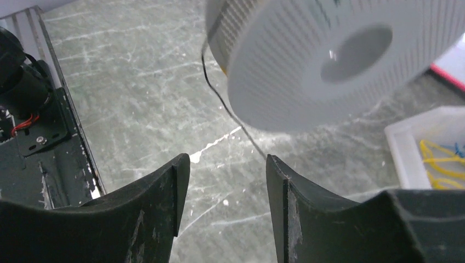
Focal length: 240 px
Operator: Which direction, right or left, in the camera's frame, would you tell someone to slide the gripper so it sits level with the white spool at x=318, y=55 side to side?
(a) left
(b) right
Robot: (b) right
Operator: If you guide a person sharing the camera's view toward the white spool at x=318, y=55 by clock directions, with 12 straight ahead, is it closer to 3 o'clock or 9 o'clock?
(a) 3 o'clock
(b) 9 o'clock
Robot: (a) 3 o'clock
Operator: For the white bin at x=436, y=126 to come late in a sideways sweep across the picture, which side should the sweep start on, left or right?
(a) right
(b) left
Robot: (b) left
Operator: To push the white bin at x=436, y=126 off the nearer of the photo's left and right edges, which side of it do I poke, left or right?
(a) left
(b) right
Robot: (a) left
